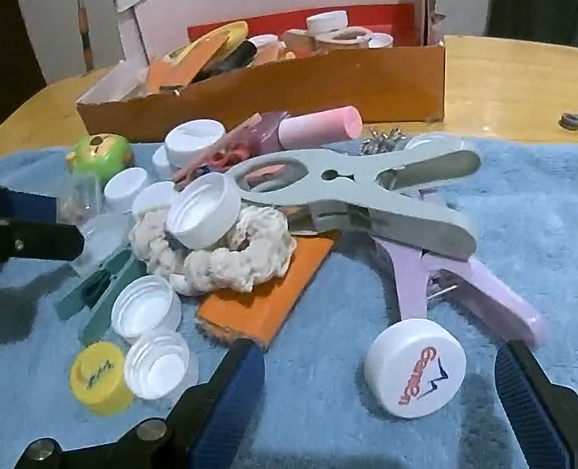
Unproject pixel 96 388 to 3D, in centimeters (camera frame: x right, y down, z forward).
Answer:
(-7.9, 5.9, 14.4)

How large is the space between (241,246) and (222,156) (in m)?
0.06

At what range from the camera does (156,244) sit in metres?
0.18

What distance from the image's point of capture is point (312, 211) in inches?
6.39

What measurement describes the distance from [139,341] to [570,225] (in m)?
0.20

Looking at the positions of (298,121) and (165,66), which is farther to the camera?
(165,66)

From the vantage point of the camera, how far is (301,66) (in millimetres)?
233

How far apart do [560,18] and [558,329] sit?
66.8cm

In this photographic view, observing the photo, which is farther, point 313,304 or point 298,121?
point 298,121

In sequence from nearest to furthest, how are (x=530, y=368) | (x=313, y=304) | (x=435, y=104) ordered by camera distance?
(x=530, y=368)
(x=313, y=304)
(x=435, y=104)

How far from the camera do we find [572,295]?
0.449ft

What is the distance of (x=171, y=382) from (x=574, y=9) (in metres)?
0.71

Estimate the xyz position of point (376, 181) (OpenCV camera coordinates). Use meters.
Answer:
(0.034, -0.021, 0.161)

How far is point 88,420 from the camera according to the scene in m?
0.15

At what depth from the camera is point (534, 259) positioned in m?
0.15

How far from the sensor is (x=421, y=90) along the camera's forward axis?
0.782 ft

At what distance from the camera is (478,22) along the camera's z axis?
1.07 metres

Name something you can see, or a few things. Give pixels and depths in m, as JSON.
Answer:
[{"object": "large grey clip", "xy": [354, 188], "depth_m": 0.158}, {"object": "purple clip", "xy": [448, 282], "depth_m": 0.143}, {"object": "yellow cap", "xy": [102, 376], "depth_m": 0.147}, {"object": "orange block", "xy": [266, 295], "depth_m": 0.156}]
